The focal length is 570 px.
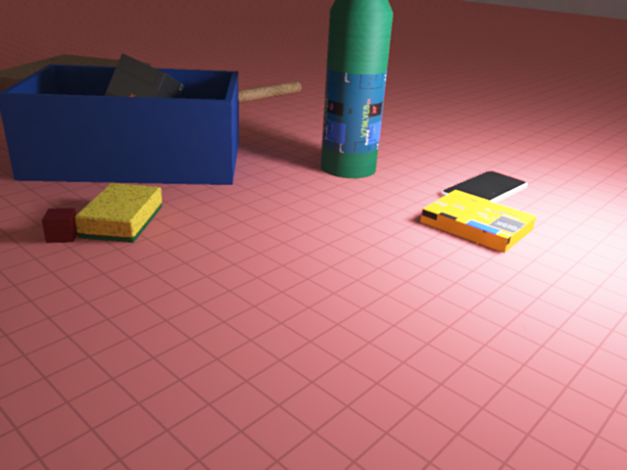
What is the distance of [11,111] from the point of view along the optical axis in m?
0.747

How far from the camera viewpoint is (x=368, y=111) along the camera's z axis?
81.9 cm

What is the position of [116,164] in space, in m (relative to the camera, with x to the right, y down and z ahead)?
(-0.273, -0.098, 0.789)

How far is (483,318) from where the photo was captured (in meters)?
0.551

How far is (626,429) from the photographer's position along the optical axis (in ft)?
1.412

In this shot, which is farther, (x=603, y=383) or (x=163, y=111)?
(x=163, y=111)

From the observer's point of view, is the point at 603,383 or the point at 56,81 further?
the point at 56,81

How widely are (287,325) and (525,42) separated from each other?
2144 mm

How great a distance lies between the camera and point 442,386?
0.463m

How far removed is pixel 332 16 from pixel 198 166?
278 mm

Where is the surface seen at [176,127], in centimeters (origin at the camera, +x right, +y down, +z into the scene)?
(-18.5, -14.5, 77.2)

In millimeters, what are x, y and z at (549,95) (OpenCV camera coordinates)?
(596, -353, 1444)

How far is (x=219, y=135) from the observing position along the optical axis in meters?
0.781

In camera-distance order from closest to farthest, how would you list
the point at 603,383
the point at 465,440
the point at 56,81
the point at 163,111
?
the point at 465,440
the point at 603,383
the point at 163,111
the point at 56,81

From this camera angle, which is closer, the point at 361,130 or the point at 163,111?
the point at 163,111

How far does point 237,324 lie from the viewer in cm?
52.3

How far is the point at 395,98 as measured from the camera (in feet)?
4.373

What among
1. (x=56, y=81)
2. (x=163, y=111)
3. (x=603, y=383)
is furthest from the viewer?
(x=56, y=81)

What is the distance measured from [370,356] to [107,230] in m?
0.339

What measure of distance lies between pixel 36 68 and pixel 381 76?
72.8cm

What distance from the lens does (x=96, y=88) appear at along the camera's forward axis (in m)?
0.927

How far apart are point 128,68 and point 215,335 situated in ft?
1.544

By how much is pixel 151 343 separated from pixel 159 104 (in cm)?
38.0
